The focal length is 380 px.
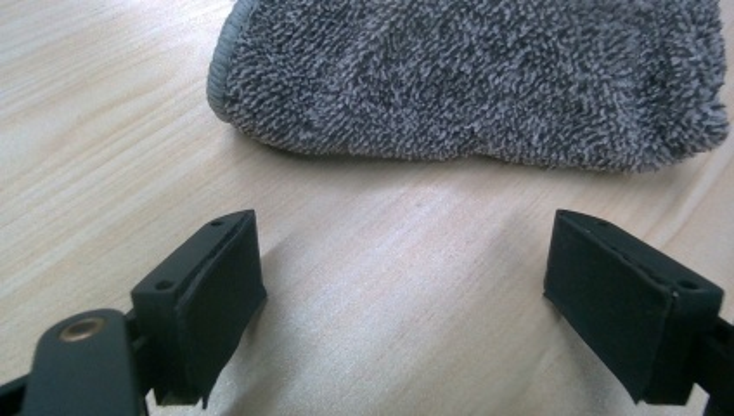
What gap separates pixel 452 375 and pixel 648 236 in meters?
0.081

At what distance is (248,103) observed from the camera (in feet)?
0.384

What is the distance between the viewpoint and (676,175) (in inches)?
5.22

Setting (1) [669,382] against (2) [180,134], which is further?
(2) [180,134]

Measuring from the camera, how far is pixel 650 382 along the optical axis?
2.63 inches

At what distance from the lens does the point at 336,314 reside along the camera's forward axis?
0.107 meters

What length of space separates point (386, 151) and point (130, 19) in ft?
0.429

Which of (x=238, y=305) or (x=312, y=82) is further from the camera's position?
(x=312, y=82)

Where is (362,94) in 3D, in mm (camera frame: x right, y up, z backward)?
(-2, 37, -121)

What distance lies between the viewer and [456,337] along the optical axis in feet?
0.343

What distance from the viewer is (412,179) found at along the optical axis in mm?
128

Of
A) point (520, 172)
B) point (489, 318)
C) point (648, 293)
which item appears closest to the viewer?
point (648, 293)

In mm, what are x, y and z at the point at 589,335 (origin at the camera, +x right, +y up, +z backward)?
(48, -28, -81)

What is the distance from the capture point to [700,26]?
0.378 ft

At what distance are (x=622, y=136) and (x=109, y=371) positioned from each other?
146 mm

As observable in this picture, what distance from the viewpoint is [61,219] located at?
11.7cm

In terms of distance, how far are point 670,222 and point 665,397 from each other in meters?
0.080
